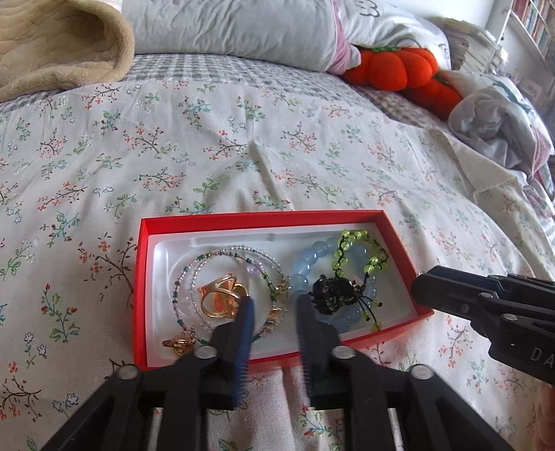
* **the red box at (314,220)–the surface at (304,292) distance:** 6 cm
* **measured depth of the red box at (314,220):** 18 cm
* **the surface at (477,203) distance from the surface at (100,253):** 60 cm
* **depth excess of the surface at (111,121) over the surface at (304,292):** 13 cm
